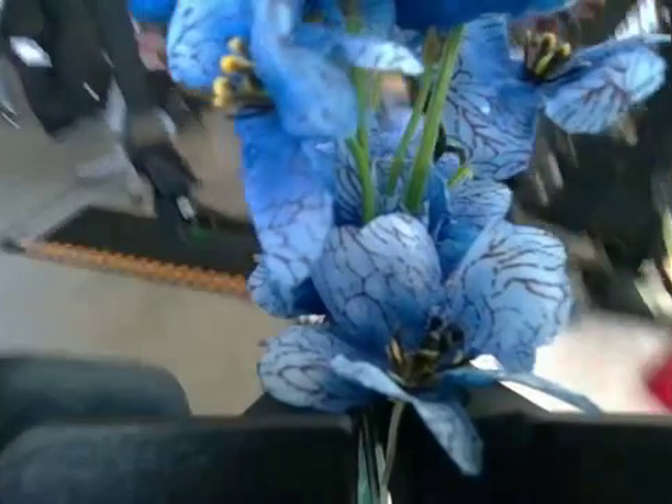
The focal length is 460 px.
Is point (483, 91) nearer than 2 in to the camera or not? no
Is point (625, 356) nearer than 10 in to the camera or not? no
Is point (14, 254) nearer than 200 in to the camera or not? yes
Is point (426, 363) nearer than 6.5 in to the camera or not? yes
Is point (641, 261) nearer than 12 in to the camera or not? no
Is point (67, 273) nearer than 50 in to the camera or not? no
